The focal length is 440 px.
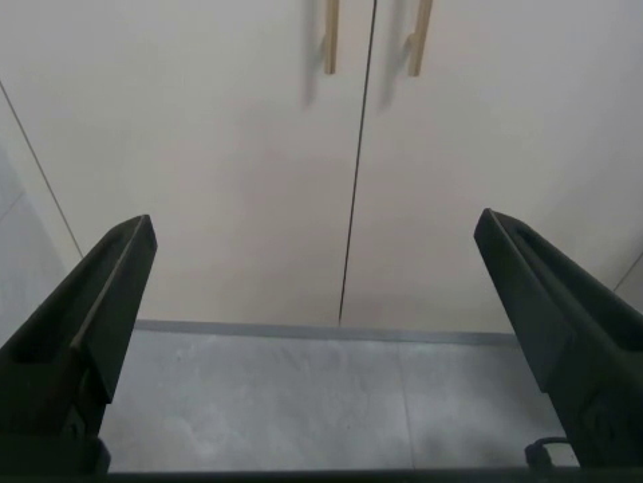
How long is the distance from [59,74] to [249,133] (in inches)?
7.87

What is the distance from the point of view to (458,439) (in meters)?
0.721

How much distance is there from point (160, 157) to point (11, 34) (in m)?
0.179

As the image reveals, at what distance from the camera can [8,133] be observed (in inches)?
18.33

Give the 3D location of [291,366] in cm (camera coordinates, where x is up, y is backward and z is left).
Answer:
(-22.7, -79.4, 5.7)

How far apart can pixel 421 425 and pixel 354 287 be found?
26.8 cm

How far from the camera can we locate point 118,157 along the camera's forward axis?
1.614 ft

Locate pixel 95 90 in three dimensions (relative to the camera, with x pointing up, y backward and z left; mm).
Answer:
(156, -435, 234)

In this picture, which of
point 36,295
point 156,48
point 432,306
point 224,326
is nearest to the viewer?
point 156,48

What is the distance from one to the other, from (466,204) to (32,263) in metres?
0.566

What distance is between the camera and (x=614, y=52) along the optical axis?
0.429 meters

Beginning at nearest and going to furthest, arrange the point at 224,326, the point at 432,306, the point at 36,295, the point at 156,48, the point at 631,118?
the point at 156,48, the point at 631,118, the point at 36,295, the point at 432,306, the point at 224,326

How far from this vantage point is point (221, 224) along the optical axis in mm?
569

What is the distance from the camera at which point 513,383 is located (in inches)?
31.61

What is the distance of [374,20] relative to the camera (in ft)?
1.317

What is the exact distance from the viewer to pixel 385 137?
486mm

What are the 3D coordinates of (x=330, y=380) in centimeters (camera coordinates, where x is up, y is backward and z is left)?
(-24.6, -78.2, -1.3)

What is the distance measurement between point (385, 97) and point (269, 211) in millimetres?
197

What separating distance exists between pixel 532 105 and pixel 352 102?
0.598 feet

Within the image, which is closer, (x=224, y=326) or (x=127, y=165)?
(x=127, y=165)

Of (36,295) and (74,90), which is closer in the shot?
(74,90)

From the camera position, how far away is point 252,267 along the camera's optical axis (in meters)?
0.630
